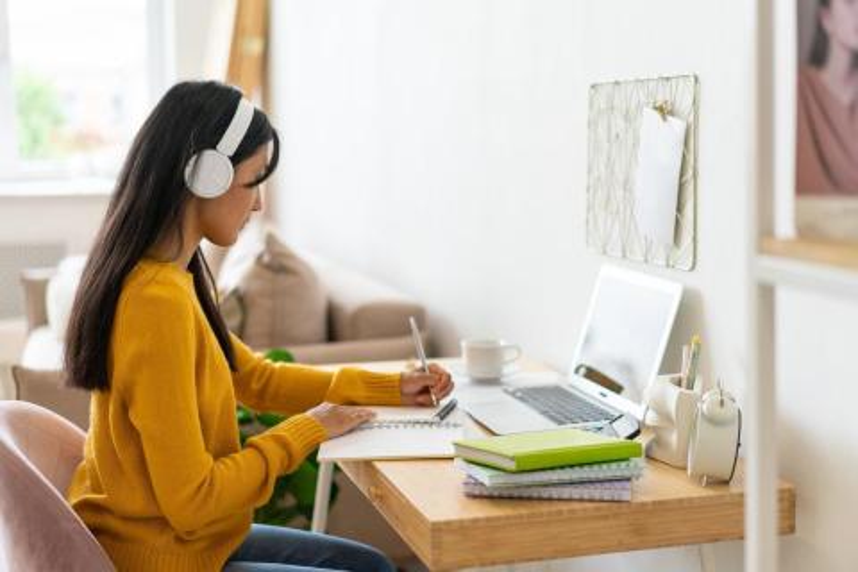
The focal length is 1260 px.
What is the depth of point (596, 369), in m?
2.06
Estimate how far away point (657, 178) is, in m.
2.01
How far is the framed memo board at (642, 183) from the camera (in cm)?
212.5
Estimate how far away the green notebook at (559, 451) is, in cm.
157.3
